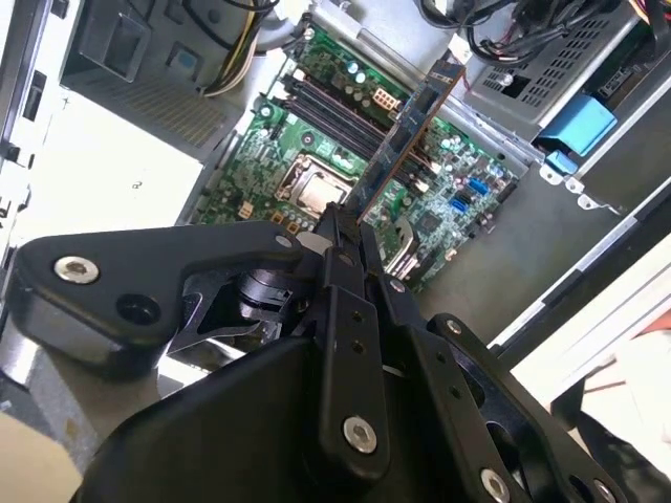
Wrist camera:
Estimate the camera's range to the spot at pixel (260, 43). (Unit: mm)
343

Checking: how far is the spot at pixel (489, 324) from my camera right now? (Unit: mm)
338

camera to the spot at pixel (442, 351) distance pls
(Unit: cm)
9

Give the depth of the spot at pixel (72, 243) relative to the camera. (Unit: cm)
7

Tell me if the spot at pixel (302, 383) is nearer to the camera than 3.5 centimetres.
No

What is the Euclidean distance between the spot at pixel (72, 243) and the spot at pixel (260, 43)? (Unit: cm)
32

